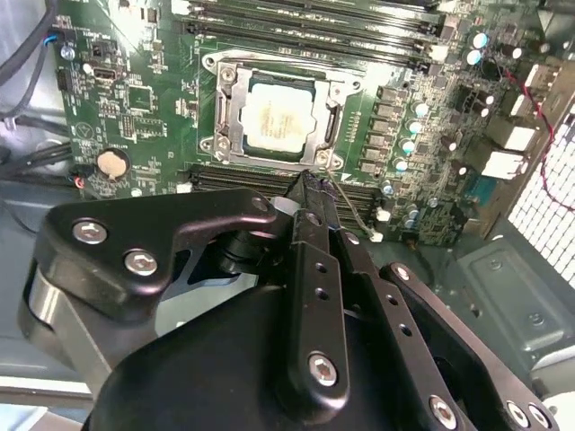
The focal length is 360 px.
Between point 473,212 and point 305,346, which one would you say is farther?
point 473,212

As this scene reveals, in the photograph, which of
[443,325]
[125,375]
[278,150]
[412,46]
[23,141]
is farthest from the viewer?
[23,141]

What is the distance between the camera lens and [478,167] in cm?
23.8

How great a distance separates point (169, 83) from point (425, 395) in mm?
225

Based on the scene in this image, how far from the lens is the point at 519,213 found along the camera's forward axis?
0.231 meters

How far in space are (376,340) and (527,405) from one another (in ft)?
0.123

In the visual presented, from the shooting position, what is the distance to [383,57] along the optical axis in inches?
8.64

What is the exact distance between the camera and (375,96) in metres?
0.233

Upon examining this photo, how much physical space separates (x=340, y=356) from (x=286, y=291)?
2.2cm

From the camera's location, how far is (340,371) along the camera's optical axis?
0.210 feet

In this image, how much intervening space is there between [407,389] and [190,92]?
0.217 meters

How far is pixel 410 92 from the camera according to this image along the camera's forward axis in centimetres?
23.2

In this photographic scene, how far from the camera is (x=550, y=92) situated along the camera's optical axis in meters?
0.215

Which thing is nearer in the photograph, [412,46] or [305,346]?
[305,346]

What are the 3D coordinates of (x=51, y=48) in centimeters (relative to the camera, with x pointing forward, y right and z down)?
(22.9, -15.2, -10.7)

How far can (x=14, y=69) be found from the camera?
0.182 m

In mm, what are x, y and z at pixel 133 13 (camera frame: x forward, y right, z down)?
(207, -90, -118)
